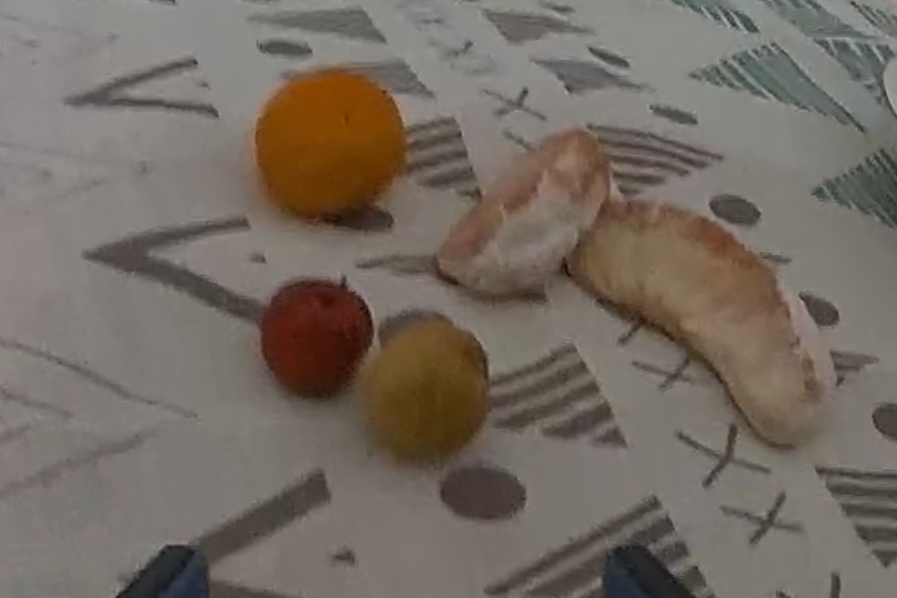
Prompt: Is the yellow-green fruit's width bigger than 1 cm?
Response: yes

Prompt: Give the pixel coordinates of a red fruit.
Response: (315, 336)

